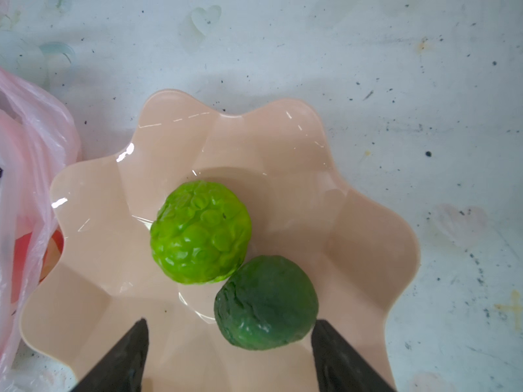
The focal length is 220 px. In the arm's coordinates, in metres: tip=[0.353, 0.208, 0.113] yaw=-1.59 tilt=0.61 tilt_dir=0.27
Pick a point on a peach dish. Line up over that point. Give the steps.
Peach dish: at (113, 190)
Where the gripper would land: (241, 303)
Error right in the picture ≈ -0.109 m
Error up in the picture ≈ 0.073 m
Picture right, in the arm's axes = (cos(yaw), sin(yaw)) = (cos(-1.59), sin(-1.59)) = (-0.019, -1.000)
Picture up, in the arm's axes = (-sin(yaw), cos(yaw)) = (1.000, -0.019)
Move = error right · picture right + error up · picture up = -0.109 · (-0.019, -1.000) + 0.073 · (1.000, -0.019) = (0.075, 0.108) m
Target = tip + move = (0.353, 0.208) + (0.075, 0.108) = (0.428, 0.316) m
Length of the move = √(0.075² + 0.108²) = 0.131 m
Lined up before the move (within 0.02 m)? 0.131 ≥ 0.02, so no
